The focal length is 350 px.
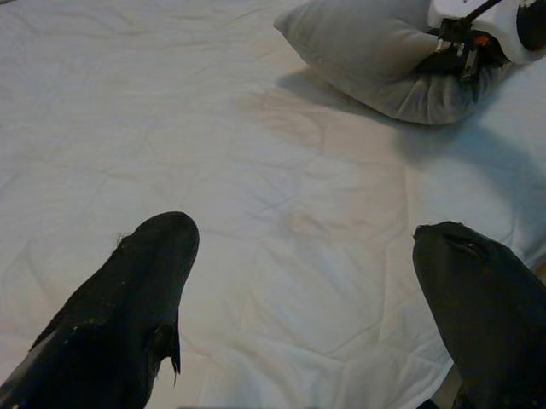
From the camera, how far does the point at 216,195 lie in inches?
14.97

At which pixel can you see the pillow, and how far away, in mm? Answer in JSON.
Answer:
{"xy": [375, 60], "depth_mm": 362}

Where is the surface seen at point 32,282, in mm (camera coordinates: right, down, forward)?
(-227, 71, 331)

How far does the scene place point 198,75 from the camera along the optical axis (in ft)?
1.778

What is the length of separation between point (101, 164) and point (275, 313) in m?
0.287

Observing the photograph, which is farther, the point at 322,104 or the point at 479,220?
the point at 322,104

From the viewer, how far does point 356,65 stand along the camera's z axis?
379mm

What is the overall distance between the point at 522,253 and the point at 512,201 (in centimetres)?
5.3

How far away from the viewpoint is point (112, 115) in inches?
19.44

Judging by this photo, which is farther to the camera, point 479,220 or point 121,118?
point 121,118

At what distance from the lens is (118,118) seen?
48.8cm

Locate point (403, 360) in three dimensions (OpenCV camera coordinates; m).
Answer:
(0.108, 0.128, 0.293)

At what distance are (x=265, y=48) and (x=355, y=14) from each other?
237mm

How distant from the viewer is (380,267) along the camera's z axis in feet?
1.046

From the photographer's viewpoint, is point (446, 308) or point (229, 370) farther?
point (229, 370)

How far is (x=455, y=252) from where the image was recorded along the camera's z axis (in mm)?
81

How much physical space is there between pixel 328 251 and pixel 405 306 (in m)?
0.081

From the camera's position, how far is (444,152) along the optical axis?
388mm
